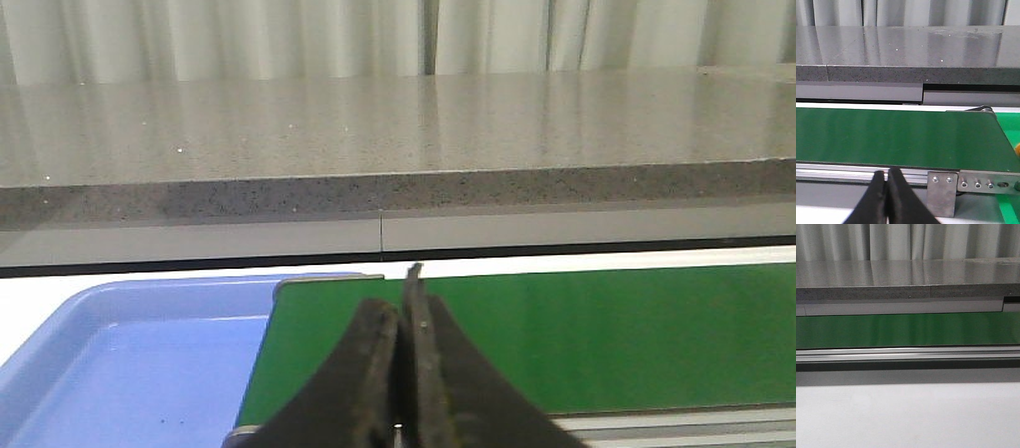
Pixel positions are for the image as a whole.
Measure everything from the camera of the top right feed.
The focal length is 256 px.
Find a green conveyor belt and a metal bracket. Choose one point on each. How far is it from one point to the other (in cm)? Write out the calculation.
Green conveyor belt: at (861, 137), depth ≈ 35.4 cm
Metal bracket: at (943, 193), depth ≈ 30.2 cm
Gap in the image plane ≈ 11.8 cm
Depth gap = 35.4 − 30.2 = 5.2 cm
Distance = √(gap in the image plane² + depth gap²) = √(11.8² + 5.2²) = 12.9 cm
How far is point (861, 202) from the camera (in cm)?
8.5
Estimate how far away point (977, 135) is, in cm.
35.4
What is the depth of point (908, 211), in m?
0.079
